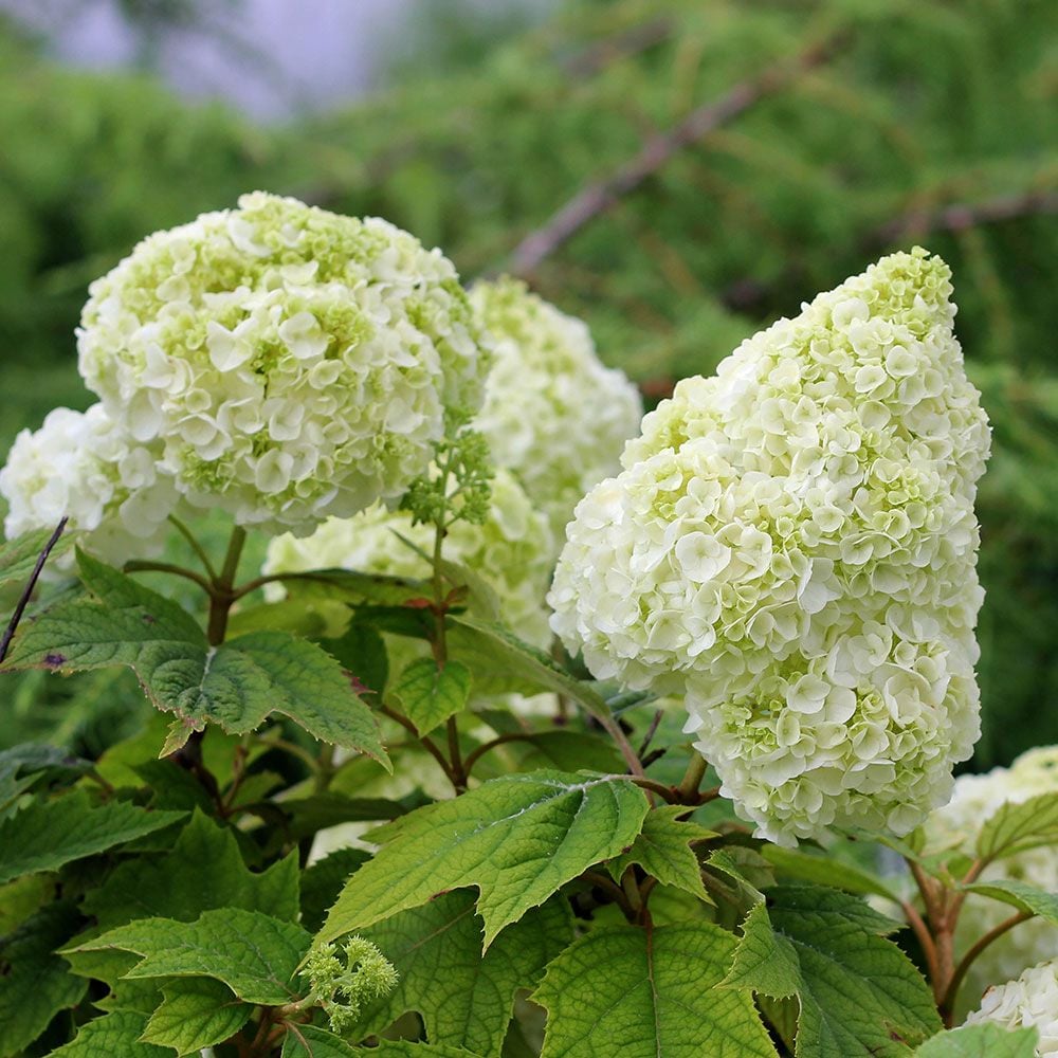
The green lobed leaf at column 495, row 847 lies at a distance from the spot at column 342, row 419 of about 8 inches.
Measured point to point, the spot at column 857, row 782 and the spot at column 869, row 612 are 3 inches apart.
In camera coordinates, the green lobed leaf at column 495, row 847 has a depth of 32 inches.
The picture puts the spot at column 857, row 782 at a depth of 32 inches.
